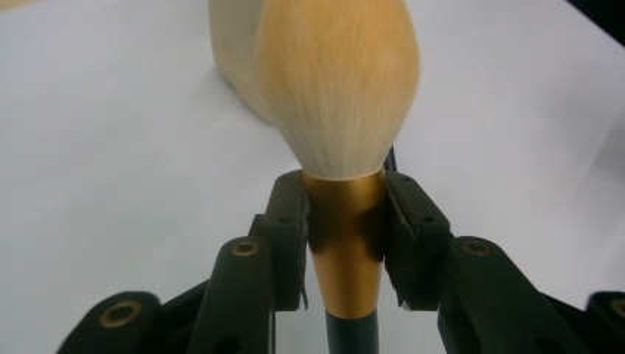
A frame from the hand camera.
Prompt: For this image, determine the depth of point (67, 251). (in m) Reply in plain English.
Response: Point (67, 251) lies at roughly 0.178 meters from the camera.

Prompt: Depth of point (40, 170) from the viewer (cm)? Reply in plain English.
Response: From the lens, point (40, 170) is about 18.9 centimeters away.

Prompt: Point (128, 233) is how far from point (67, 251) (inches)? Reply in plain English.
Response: A string stretched from point (67, 251) to point (128, 233) would measure 1.3 inches.

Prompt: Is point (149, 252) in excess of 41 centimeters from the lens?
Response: no

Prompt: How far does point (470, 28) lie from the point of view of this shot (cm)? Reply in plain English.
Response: From the viewpoint of this photo, point (470, 28) is 33.3 centimeters away.

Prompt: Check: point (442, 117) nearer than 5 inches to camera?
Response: no

